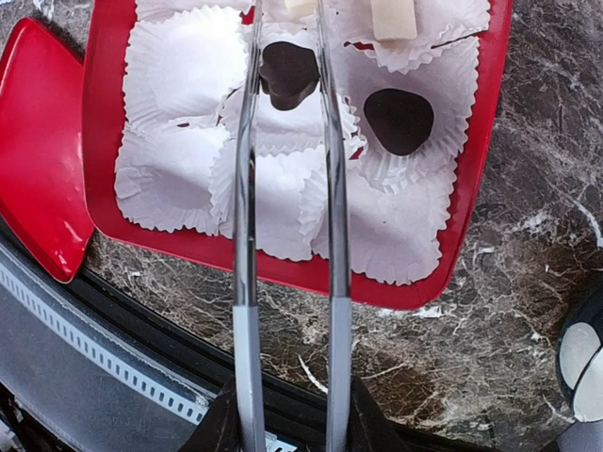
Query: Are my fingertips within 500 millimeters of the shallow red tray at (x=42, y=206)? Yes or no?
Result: yes
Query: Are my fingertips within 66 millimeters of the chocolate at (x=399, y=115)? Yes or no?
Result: no
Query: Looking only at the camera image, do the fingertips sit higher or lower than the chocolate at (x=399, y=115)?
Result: lower
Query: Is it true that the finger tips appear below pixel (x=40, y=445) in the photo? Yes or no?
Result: no
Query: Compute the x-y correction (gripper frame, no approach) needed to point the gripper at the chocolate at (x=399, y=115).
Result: right 50 millimeters, up 74 millimeters
